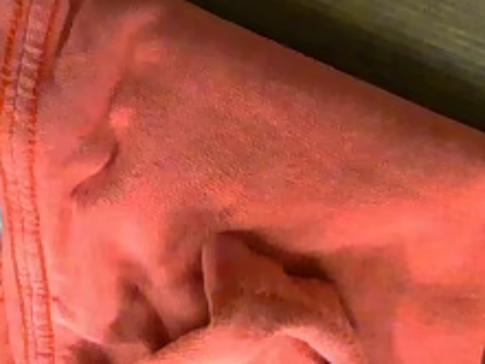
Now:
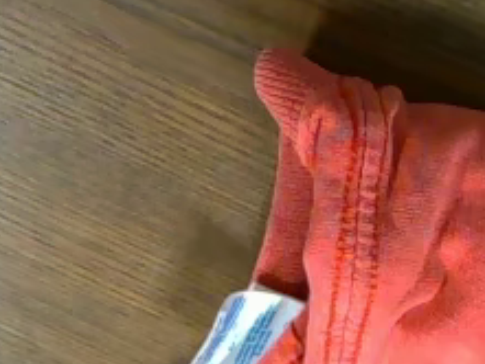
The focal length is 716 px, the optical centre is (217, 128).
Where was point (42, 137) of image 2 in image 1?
hidden
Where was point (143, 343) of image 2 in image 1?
out of view
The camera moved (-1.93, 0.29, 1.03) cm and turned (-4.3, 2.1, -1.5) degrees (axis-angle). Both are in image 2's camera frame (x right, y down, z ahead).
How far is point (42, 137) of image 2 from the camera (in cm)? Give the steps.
In image 1: hidden, so can't triangulate
Depth ≈ 19.0 cm
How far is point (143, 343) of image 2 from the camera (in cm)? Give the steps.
In image 1: out of view, so can't triangulate
Depth ≈ 20.9 cm
